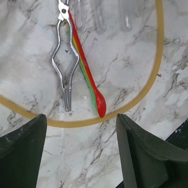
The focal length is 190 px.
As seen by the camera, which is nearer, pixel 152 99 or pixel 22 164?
pixel 22 164

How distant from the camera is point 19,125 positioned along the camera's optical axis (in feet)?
0.809

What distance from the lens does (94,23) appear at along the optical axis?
234 mm

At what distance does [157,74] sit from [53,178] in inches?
8.55

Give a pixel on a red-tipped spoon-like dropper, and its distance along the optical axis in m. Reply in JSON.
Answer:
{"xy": [90, 81], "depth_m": 0.247}

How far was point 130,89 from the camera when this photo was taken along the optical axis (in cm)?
26.8

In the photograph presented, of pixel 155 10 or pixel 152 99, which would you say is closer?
pixel 155 10

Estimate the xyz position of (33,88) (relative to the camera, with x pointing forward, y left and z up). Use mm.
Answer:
(238, 77, 7)

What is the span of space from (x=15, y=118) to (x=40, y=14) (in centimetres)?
13.4

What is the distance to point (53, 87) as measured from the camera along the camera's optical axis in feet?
0.799

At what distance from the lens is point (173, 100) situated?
0.943 ft

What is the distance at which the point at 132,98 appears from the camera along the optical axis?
27.1cm

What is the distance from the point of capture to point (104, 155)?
0.287 m

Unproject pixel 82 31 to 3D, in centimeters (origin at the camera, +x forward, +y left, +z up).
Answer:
(23.3, 1.5, 7.8)

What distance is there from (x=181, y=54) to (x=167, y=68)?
1.13 inches

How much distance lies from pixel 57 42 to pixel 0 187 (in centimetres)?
18.8

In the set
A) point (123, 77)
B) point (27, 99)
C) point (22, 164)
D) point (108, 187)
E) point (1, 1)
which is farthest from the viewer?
point (108, 187)

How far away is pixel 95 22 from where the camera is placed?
9.19 inches
